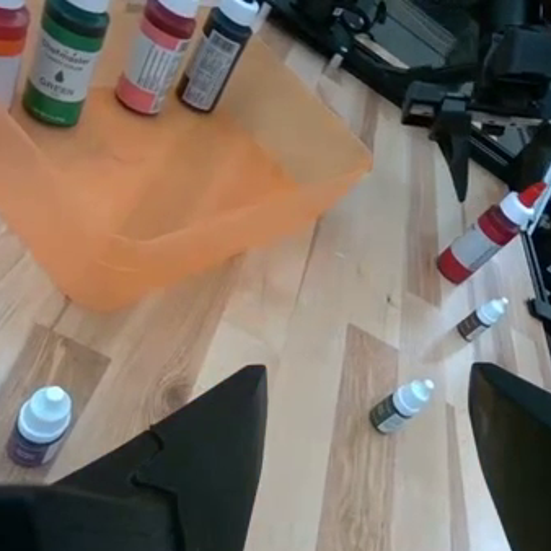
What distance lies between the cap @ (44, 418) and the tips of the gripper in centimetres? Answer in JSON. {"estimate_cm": 14.8}
